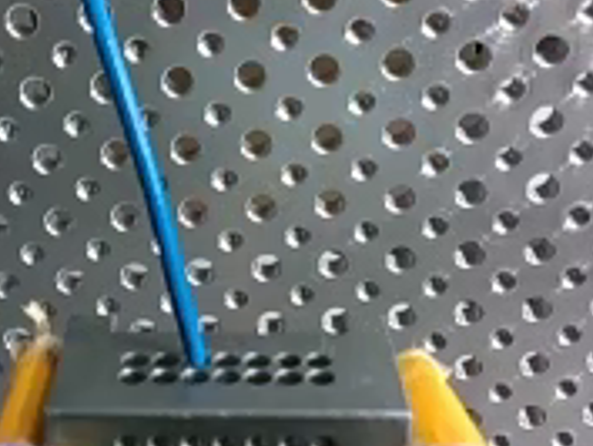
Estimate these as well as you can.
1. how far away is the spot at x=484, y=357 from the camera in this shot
The depth is 31.9cm.
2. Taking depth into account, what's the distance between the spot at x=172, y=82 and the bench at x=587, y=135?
approx 11.6cm
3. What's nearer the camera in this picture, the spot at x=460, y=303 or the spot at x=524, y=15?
That's the spot at x=524, y=15.
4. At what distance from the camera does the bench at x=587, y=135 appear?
About 28.8cm from the camera.
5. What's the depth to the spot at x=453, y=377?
The spot at x=453, y=377 sits about 32.2cm away.
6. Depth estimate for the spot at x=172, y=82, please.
Roughly 28.1cm.
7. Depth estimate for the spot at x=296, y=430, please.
About 12.2cm.
